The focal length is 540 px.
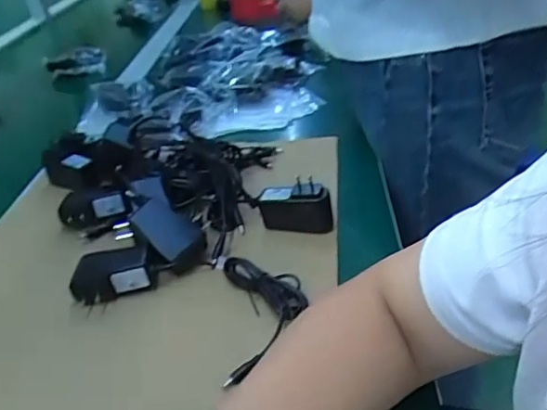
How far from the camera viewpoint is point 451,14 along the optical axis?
525 millimetres

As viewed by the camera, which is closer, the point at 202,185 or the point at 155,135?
the point at 202,185

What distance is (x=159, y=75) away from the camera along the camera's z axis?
3.238ft

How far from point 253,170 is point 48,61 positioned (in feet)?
2.201

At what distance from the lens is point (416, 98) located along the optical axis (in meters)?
0.573

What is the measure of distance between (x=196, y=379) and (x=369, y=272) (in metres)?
0.328

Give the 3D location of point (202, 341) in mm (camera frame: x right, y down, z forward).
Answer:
(-77, 150, 590)

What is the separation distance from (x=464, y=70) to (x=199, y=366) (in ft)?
1.421

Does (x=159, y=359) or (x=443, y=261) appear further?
(x=159, y=359)

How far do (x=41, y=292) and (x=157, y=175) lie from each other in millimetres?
160

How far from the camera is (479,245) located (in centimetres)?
27.7

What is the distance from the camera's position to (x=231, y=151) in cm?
66.4

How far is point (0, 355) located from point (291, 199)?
33.4cm

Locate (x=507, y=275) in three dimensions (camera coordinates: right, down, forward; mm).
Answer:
(112, 34, 253)

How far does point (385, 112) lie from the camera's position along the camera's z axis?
59.5 cm

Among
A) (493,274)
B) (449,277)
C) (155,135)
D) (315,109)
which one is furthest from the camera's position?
(315,109)

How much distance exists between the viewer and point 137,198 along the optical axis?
54.5 centimetres

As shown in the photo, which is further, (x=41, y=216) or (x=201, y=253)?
(x=41, y=216)

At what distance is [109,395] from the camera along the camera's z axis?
0.610 metres

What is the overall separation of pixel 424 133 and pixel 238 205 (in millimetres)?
221

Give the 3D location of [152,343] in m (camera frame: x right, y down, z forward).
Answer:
(-0.129, 0.149, 0.579)

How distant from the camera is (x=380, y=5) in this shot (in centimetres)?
55.9

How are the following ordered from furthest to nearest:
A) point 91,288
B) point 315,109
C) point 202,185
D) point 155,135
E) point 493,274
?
point 315,109 → point 155,135 → point 202,185 → point 91,288 → point 493,274
